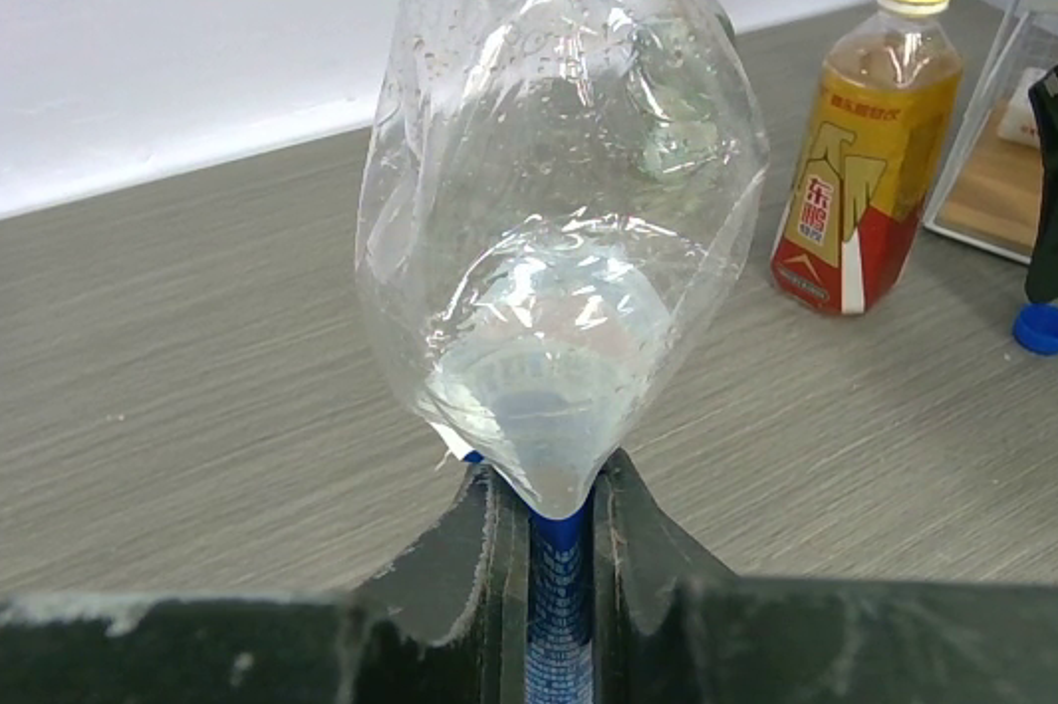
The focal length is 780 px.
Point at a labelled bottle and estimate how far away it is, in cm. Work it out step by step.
Pixel: (878, 127)
Opposite edges: (814, 115), (940, 149)
Size in pixels = sqrt((940 - 814)^2 + (149 - 115)^2) = 131 px
Actual size ≈ 6.6 cm
Depth = focal length * actual size / size in pixels = 780 * 6.6 / 131 = 39.3 cm
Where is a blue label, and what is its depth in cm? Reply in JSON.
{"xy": [560, 589], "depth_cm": 11.9}
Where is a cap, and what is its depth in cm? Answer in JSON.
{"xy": [1045, 328], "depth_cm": 42.9}
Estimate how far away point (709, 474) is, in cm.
37.5
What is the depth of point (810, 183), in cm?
40.9
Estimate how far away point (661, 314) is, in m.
0.10
